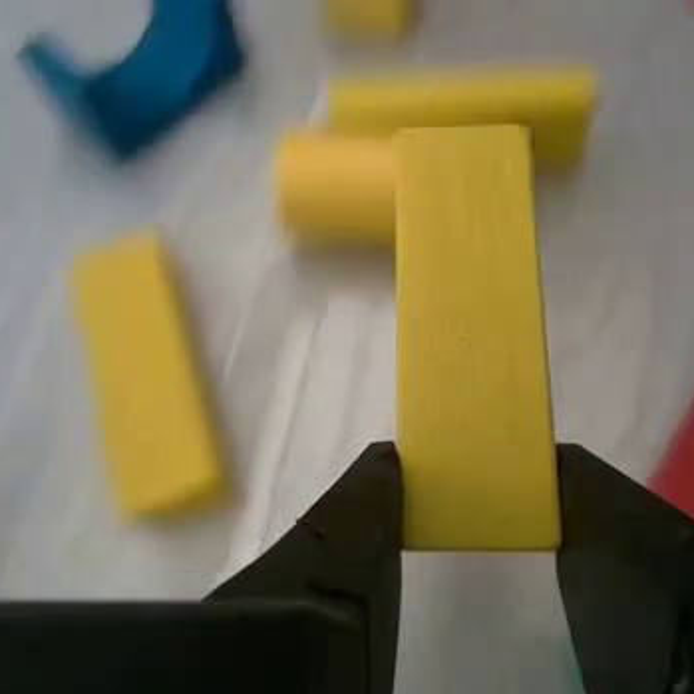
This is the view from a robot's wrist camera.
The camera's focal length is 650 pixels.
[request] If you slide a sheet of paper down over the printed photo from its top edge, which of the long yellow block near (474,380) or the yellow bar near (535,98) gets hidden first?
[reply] the yellow bar
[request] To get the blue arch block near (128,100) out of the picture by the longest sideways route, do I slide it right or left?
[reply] right
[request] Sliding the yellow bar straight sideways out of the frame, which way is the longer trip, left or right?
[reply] left
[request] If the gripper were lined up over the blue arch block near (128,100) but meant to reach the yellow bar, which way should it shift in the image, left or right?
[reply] right
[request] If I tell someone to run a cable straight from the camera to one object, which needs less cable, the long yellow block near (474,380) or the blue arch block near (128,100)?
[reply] the long yellow block
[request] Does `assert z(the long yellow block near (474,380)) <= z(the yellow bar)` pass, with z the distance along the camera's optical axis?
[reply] yes
